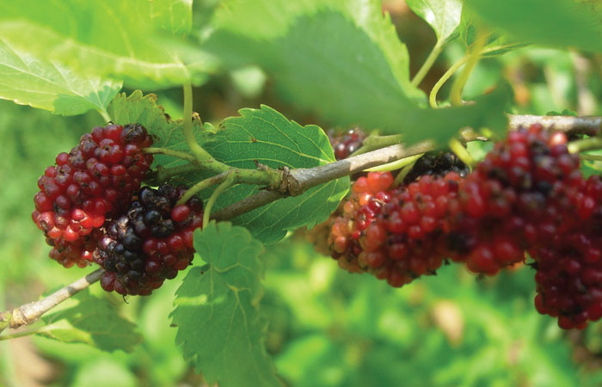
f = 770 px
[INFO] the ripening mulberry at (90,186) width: 1.3 centimeters.
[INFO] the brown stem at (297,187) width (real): 0.4 centimeters.
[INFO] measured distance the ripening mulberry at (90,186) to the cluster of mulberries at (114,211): 0.7 centimeters.
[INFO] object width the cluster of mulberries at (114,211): 2.6 centimeters.
